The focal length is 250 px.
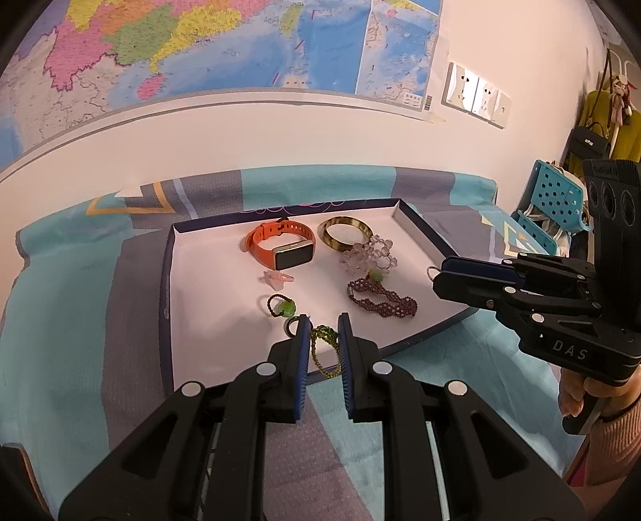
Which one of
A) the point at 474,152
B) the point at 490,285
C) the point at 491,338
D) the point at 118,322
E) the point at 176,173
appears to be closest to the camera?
the point at 490,285

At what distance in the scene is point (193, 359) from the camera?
158mm

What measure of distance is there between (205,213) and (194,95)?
0.163 m

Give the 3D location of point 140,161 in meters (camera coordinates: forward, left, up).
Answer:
(0.241, 0.241, 0.129)

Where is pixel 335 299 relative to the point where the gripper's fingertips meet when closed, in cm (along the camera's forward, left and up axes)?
(9.4, -1.3, -0.3)

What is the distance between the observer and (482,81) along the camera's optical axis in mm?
316

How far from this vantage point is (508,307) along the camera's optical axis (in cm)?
10.0

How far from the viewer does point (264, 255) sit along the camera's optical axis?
23.2 centimetres

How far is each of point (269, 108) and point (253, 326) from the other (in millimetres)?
263

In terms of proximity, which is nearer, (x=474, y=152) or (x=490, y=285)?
(x=490, y=285)

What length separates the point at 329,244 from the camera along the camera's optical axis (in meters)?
0.275

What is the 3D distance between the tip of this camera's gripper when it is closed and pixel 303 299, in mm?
90

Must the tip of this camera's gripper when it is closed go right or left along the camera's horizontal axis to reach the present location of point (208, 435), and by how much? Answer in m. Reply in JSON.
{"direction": "left", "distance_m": 0.036}

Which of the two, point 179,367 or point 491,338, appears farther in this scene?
point 491,338

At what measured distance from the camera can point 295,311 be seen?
0.209 meters

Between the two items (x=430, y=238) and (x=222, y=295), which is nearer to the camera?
(x=222, y=295)

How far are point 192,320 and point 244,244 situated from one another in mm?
96

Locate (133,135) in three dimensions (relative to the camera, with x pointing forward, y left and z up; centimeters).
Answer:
(21.5, 24.1, 15.7)

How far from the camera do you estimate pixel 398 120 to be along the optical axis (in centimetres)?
34.6

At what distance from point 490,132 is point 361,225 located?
0.444m

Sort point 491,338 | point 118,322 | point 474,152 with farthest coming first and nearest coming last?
point 474,152 > point 491,338 > point 118,322

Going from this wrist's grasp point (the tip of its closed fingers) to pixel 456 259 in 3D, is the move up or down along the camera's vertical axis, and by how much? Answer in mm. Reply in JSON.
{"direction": "up", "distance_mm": 34}

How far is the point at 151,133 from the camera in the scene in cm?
22.6

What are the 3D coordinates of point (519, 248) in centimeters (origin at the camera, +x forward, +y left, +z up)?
(35.0, -36.9, 2.0)

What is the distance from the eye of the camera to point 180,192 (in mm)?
275

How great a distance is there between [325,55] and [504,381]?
0.431 metres

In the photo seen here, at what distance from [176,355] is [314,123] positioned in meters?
0.321
